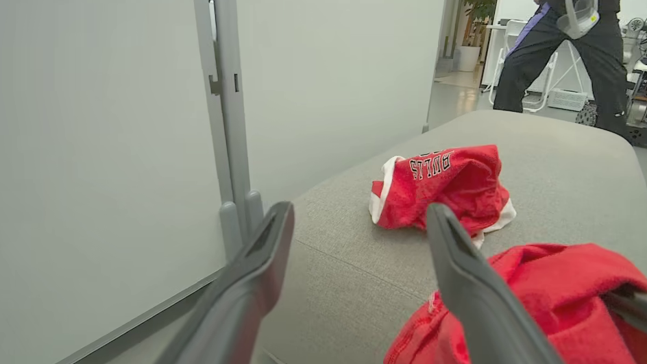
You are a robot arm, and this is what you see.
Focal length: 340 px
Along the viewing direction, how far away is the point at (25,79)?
16.7 inches.
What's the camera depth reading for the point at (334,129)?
37.2 inches.
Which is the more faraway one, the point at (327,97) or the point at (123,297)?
The point at (327,97).
